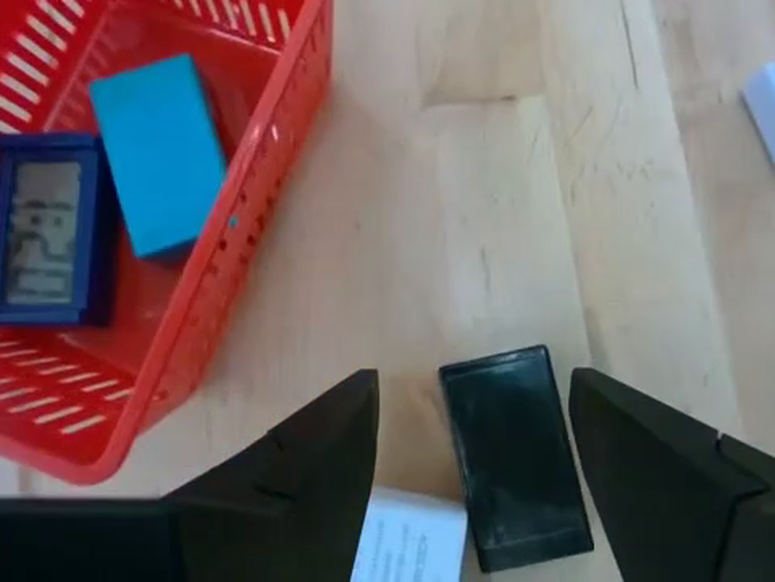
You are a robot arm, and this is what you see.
**Moving the teal block at (160, 154) toward the black flat block at (515, 461): up or down, as seen in the picture?**
down

**which way from the teal block at (160, 154) is the gripper in the image, left or right?**
right

**To reach the black flat block at (515, 461), which way would the teal block at (160, 154) need to slide across the image, right or left?**
right

